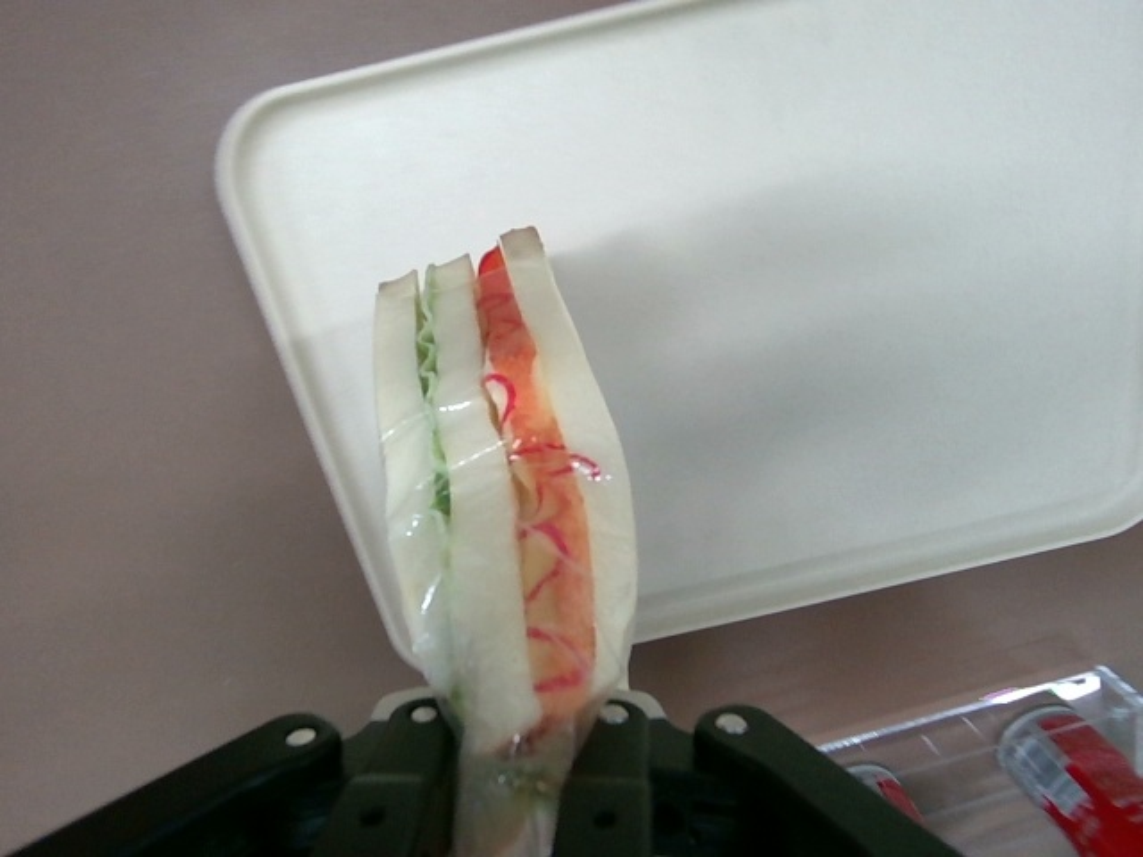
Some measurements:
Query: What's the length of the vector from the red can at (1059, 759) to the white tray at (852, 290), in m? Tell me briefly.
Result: Just about 0.279 m.
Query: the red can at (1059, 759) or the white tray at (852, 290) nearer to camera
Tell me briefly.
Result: The white tray, by the look of it.
